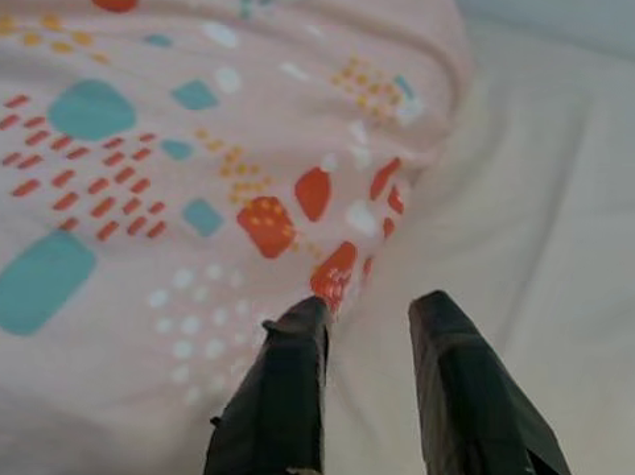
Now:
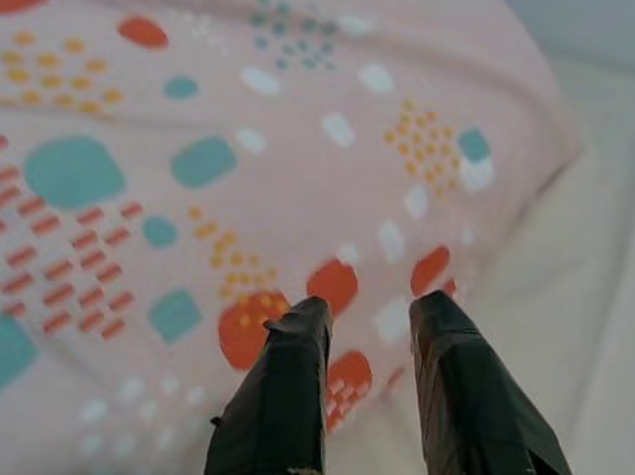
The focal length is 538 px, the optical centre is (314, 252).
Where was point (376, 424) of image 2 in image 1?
hidden
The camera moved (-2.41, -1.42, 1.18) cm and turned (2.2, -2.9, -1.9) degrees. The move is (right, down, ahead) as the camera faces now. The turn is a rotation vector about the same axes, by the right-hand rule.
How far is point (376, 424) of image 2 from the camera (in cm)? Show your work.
In image 1: hidden, so can't triangulate
Depth by eye: about 28.3 cm
